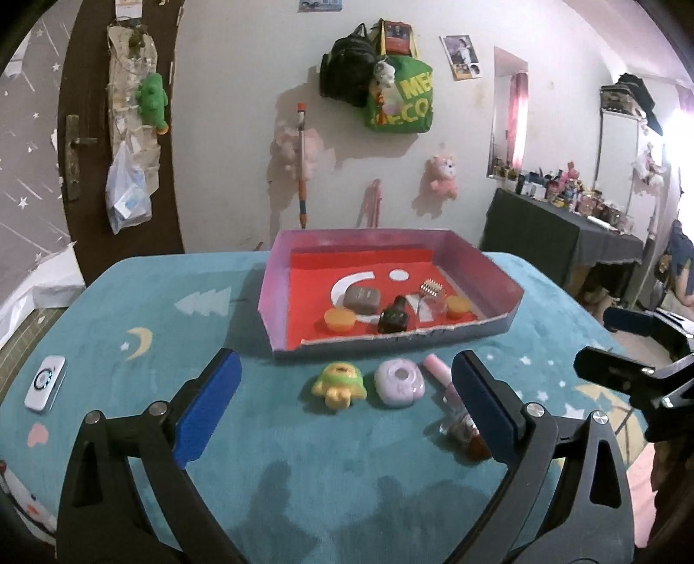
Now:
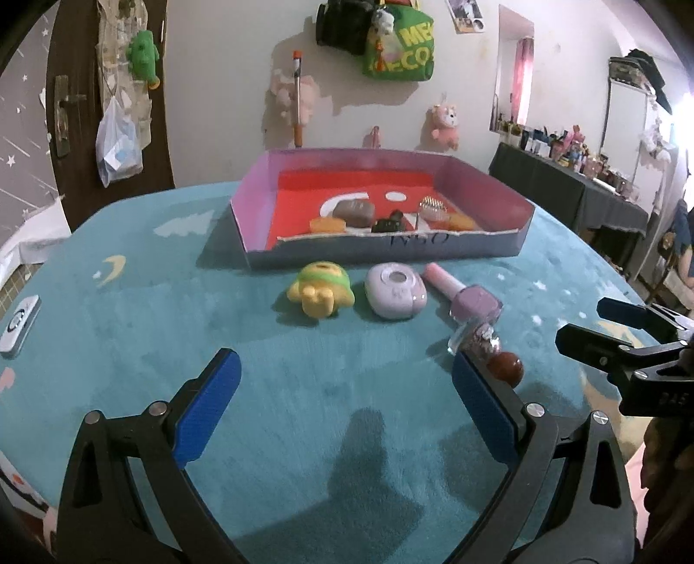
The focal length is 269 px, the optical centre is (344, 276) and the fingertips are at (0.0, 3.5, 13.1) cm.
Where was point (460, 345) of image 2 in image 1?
[450, 428]
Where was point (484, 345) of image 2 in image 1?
[468, 429]
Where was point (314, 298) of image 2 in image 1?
[336, 398]
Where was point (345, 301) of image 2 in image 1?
[360, 396]
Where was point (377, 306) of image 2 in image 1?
[385, 398]
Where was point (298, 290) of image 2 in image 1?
[322, 389]
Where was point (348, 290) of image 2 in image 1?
[362, 387]
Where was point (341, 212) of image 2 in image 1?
[351, 303]
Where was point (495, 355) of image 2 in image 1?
[476, 436]
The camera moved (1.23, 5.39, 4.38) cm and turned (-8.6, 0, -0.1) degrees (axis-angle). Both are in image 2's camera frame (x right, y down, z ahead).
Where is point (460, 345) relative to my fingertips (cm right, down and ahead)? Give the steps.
Same point in image 1: (450, 428)
Lens distortion: too large to triangulate
Depth ≈ 16.0 cm
Right of the camera ≈ 7.6 cm
Down from the camera ≈ 4.5 cm
Offset = (right, down, depth) − fingertips = (7.6, 4.5, 16.0) − (0.0, 3.5, 13.1) = (7.6, 1.0, 2.9) cm
Between the fingers? no
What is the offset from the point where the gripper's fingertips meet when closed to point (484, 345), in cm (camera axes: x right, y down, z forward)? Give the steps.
Same point in image 1: (468, 429)
Lens distortion: too large to triangulate
Depth ≈ 14.9 cm
Right of the camera ≈ 8.8 cm
Down from the camera ≈ 4.4 cm
Offset = (right, down, depth) − fingertips = (8.8, 4.4, 14.9) − (0.0, 3.5, 13.1) = (8.8, 0.9, 1.8) cm
Between the fingers? no
